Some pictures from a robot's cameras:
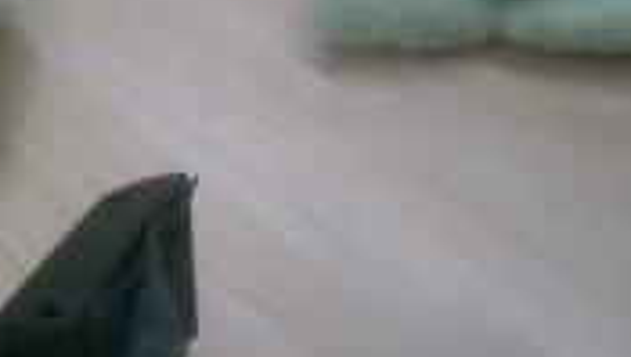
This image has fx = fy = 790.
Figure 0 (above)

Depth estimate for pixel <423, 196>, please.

Around 15.1cm.

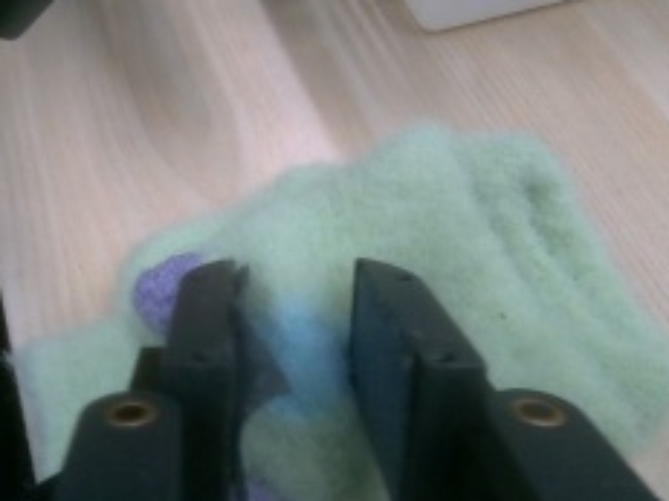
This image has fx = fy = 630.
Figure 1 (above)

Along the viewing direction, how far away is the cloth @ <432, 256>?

Around 9.6cm.

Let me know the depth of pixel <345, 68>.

Around 19.6cm.

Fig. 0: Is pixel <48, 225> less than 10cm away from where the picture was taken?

No.

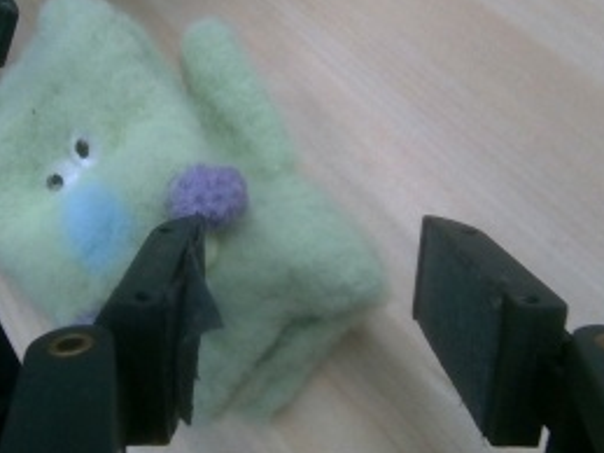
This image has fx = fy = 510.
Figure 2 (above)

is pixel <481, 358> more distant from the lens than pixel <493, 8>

No.

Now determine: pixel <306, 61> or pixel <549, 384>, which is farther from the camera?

Pixel <306, 61>.

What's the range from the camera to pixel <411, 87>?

Around 16.7cm.

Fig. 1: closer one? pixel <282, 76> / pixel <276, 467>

Pixel <276, 467>.

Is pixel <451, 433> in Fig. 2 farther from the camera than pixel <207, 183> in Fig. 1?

No.

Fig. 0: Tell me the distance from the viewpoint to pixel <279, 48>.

Around 17.3cm.

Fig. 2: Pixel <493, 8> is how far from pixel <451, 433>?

Around 13.4cm.

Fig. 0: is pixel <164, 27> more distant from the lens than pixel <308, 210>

Yes.

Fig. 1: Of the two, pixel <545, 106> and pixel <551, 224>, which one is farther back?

Pixel <545, 106>.

